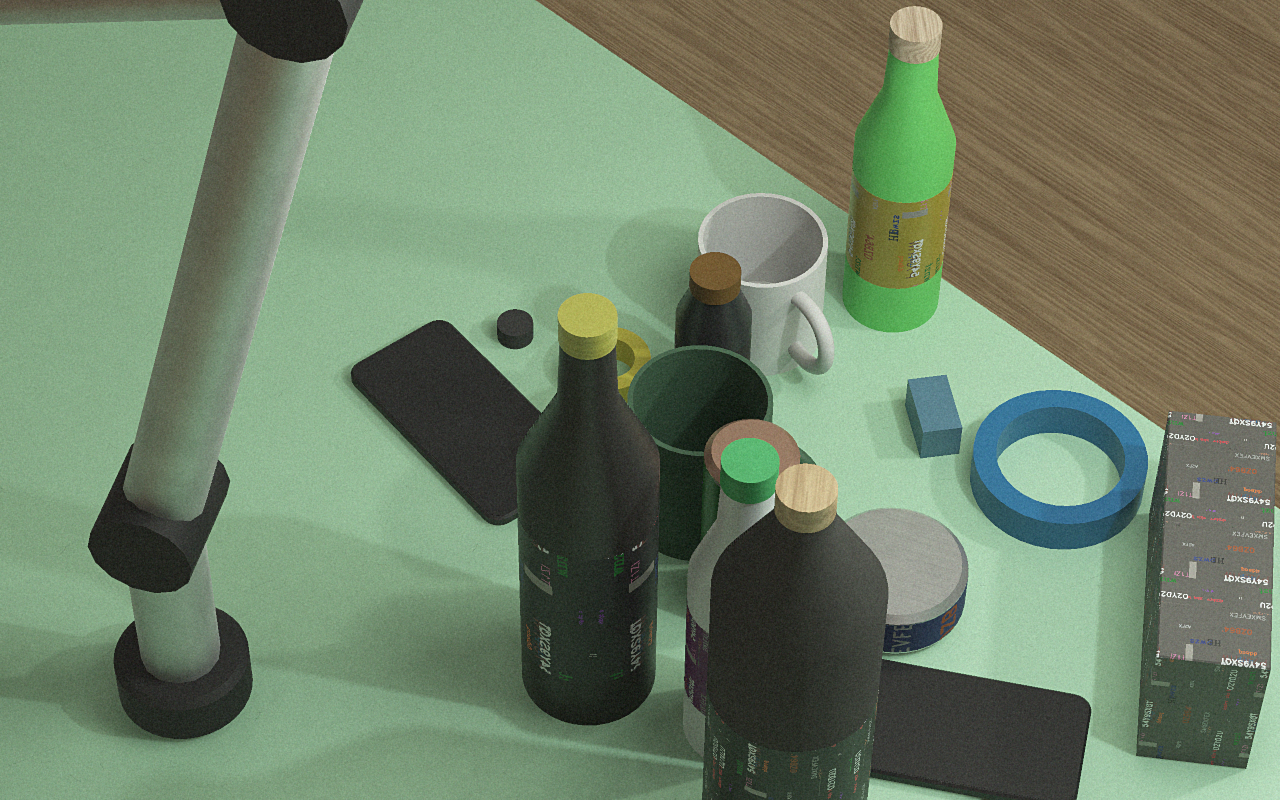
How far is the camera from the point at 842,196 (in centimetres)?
314.5

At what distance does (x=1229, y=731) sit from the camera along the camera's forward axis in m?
1.894

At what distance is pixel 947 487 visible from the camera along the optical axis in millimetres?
2049

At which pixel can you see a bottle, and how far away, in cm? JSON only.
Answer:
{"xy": [901, 185], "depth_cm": 203.1}

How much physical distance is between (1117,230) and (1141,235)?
0.072ft

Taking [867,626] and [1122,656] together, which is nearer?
[867,626]

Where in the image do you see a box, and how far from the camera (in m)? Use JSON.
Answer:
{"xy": [1208, 590], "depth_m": 1.882}

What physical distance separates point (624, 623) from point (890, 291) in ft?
1.106

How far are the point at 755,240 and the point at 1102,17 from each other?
49.86 inches

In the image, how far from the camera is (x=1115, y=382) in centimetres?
300.1

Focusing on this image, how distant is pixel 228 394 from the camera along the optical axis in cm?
172.1

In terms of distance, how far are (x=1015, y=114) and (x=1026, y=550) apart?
1.255 m

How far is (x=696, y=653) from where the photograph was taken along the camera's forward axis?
1.857 meters

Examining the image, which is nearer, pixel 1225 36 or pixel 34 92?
pixel 34 92

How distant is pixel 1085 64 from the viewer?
3.261m

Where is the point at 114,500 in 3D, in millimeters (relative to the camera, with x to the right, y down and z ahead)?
(-275, 53, 1805)

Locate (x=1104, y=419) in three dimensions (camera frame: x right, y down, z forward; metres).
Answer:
(0.276, 0.012, 2.053)

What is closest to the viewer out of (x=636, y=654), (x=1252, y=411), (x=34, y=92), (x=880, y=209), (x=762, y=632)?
(x=762, y=632)

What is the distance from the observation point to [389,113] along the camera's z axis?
225.0cm
